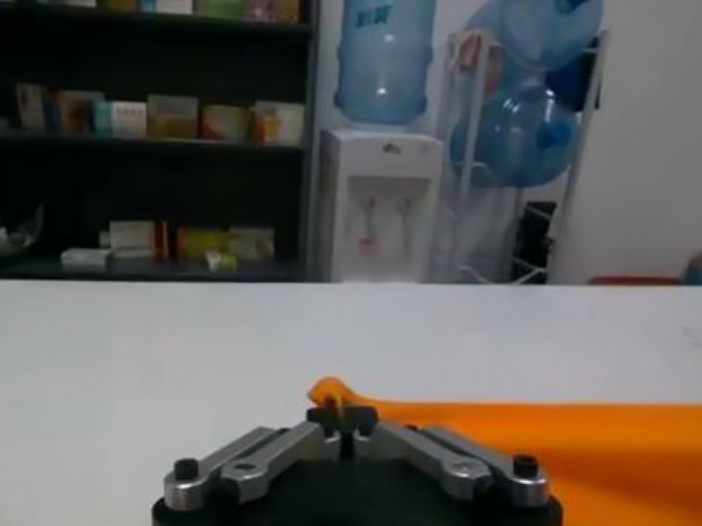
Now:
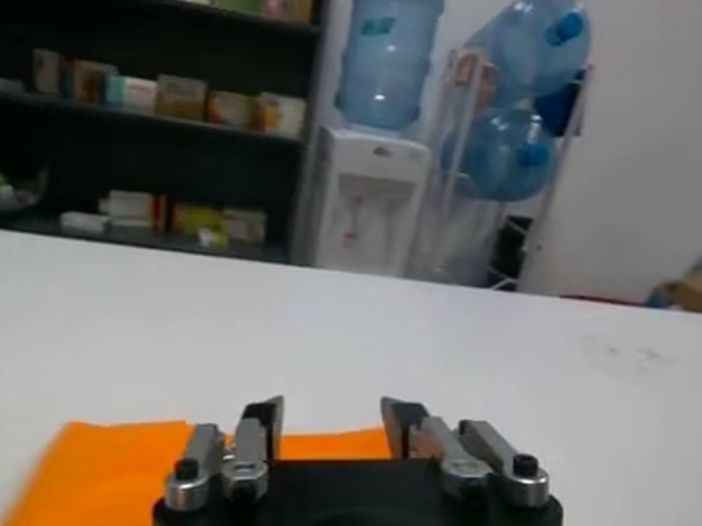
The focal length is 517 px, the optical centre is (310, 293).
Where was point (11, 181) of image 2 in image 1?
[5, 224]
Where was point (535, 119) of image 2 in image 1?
[550, 95]
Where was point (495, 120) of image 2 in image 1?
[506, 102]
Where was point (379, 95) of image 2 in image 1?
[381, 90]
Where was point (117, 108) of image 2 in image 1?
[107, 135]
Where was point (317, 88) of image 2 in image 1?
[315, 89]
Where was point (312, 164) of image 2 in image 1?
[317, 170]
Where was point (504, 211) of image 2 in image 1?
[523, 197]
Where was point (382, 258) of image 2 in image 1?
[402, 261]
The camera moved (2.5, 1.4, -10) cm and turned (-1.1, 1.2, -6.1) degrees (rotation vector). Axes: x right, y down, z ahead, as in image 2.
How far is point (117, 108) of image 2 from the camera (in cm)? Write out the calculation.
Same point in image 1: (107, 135)
Lens distortion: small
Corrected for the turn = (107, 135) rotated by (1.1, -1.2, 6.1) degrees = (112, 101)
Disparity in y = 101 - 108 = -7 px, too small to triangulate
Depth by eye ≈ 152.4 cm
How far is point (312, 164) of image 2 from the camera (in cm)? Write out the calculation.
Same point in image 1: (317, 170)
Lens distortion: small
Corrected for the turn = (317, 170) rotated by (1.1, -1.2, 6.1) degrees = (320, 160)
Disparity in x = 320 - 312 = 8 px, too small to triangulate
Depth by eye ≈ 173.9 cm
